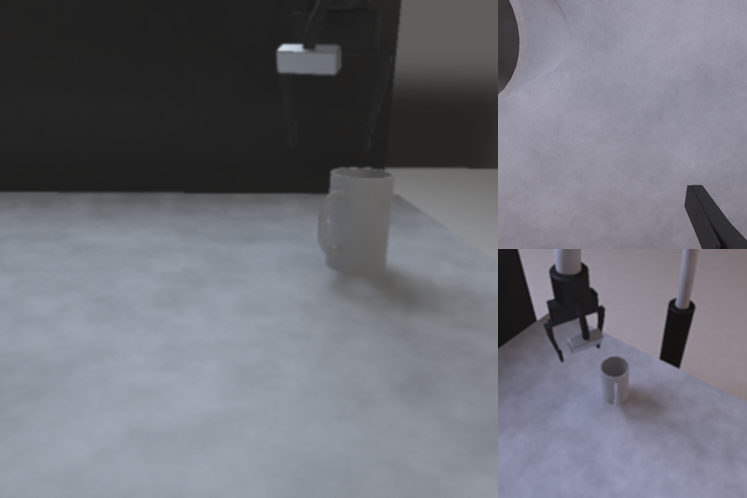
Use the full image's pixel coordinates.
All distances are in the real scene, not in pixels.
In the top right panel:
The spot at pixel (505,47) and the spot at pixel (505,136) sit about 7.7 centimeters from each other.
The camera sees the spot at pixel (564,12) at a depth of 18.6 centimeters.
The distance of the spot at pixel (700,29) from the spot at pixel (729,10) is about 2.5 centimeters.
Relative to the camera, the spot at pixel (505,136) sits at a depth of 21.8 centimeters.
